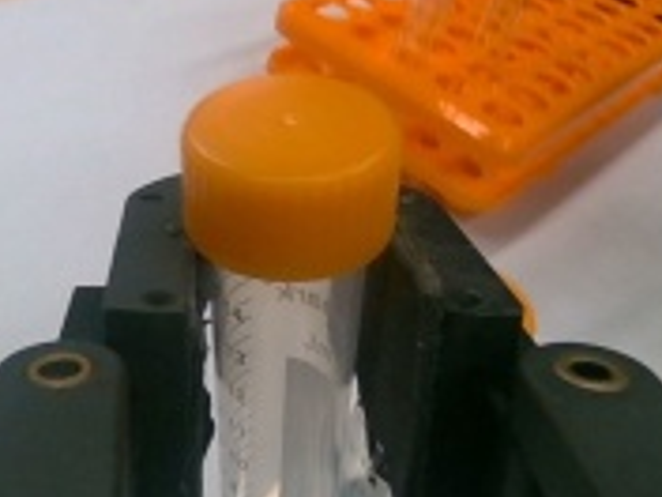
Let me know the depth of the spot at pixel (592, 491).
62mm.
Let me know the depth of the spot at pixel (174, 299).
78mm.
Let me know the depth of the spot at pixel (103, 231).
287mm.
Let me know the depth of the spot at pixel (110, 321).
75mm.
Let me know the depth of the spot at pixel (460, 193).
338mm.
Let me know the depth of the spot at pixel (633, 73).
407mm.
